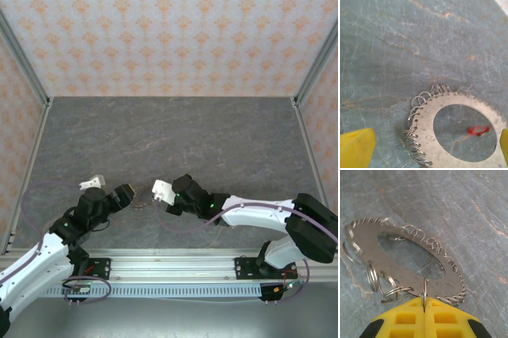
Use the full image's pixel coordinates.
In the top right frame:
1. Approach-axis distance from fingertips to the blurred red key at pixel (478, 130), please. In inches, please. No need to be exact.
The remaining forward travel before the fingers are even with the blurred red key at pixel (478, 130) is 6 in.
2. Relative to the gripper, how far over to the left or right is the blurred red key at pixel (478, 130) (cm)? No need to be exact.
Taken left-right from the claw, the blurred red key at pixel (478, 130) is located 8 cm right.
